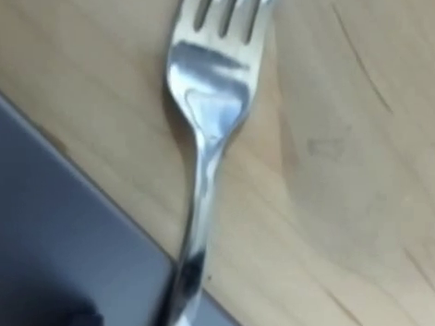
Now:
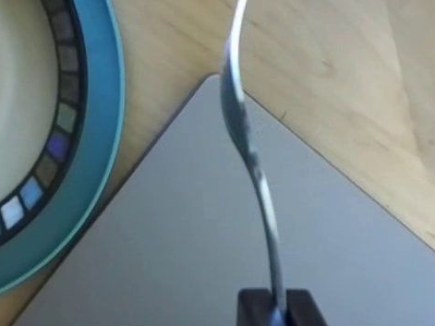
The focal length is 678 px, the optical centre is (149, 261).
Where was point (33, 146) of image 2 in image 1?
out of view
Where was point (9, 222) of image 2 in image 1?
out of view
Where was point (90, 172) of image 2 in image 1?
out of view
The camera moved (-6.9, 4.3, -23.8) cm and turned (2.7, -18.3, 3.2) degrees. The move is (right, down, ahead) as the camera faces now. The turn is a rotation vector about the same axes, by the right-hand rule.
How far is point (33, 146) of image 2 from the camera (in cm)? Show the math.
In image 1: out of view, so can't triangulate
Estimated depth ≈ 35.8 cm
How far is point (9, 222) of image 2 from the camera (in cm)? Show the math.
In image 1: out of view, so can't triangulate
Estimated depth ≈ 34.1 cm
